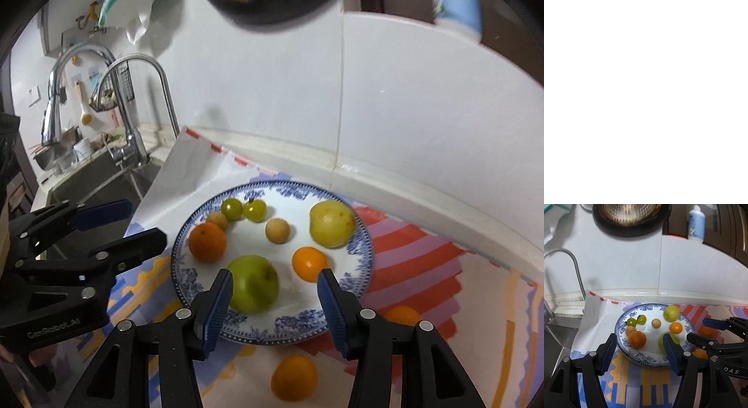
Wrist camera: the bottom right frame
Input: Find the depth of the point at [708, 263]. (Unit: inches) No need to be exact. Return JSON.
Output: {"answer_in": 11}
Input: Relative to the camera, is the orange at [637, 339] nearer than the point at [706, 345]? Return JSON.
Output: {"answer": false}
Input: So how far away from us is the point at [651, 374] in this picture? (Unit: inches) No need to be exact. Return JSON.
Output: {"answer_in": 6}
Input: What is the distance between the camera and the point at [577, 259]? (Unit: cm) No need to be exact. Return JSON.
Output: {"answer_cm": 25}
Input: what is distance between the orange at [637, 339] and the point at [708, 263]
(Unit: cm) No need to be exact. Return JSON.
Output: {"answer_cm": 34}
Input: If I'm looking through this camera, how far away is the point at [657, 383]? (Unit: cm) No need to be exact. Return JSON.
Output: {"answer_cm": 14}
